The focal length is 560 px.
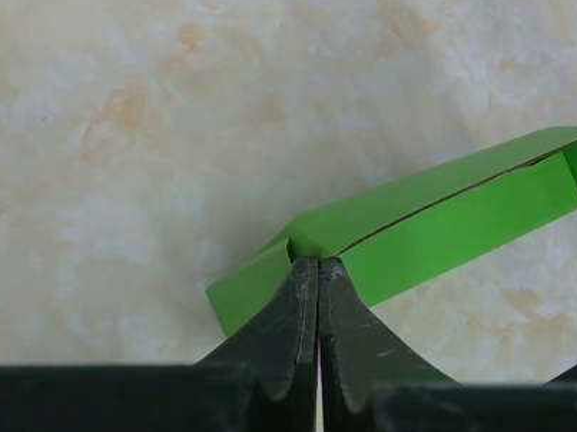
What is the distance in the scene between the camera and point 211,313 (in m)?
0.222

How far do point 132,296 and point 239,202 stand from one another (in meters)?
0.059

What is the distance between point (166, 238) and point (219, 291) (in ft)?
0.106

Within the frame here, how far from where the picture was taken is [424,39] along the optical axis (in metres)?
0.313

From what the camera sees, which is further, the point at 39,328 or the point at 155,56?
the point at 155,56

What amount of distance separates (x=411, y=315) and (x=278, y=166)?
9.3 centimetres

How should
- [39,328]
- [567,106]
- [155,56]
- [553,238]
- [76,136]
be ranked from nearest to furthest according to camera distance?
[39,328] < [76,136] < [155,56] < [553,238] < [567,106]

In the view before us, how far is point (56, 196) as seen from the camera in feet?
0.686

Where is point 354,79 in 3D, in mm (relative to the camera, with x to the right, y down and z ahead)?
(34, -70, 283)

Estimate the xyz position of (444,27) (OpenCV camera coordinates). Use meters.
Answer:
(0.092, -0.111, 0.323)

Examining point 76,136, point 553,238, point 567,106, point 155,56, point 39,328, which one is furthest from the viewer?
point 567,106

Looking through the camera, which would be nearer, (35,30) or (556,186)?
(556,186)

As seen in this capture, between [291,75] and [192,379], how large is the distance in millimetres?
246

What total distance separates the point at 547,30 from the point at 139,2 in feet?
0.892

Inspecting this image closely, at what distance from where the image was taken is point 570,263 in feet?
1.029

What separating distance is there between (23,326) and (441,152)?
0.695 ft

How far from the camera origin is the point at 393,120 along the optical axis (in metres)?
0.287

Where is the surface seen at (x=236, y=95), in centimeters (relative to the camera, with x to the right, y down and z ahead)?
(-2.3, -5.5, 25.2)

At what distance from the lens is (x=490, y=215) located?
0.192 metres

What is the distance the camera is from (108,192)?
0.217 metres

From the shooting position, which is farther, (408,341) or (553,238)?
(553,238)

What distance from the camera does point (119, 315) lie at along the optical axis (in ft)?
0.681

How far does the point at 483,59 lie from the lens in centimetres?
33.0
